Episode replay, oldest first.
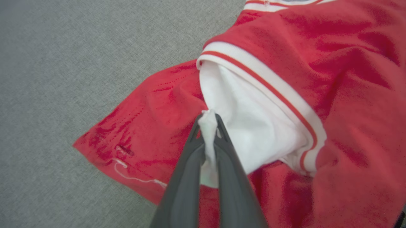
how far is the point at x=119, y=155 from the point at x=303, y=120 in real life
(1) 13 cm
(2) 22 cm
1
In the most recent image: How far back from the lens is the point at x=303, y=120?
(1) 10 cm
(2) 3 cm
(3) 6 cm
1
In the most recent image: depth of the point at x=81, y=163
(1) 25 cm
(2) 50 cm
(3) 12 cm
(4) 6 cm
3
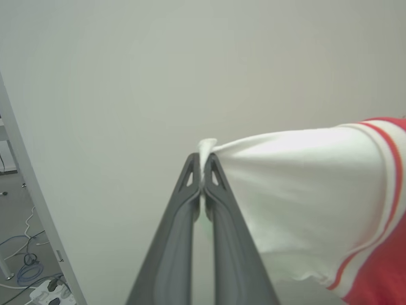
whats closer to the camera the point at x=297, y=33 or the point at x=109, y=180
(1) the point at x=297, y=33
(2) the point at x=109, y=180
1
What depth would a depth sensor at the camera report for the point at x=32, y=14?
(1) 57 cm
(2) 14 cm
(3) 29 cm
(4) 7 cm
3
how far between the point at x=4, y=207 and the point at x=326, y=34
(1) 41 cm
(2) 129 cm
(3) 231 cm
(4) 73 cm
3
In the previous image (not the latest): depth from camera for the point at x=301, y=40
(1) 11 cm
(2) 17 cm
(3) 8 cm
1
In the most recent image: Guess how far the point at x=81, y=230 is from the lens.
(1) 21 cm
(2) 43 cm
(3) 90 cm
2
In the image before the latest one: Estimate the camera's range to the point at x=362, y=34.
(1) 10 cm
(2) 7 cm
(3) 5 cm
1
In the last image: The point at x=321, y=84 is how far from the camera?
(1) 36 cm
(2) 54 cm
1
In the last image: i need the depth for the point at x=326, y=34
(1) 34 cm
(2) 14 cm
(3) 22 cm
1
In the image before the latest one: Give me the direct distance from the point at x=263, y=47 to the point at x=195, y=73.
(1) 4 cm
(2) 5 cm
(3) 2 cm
2
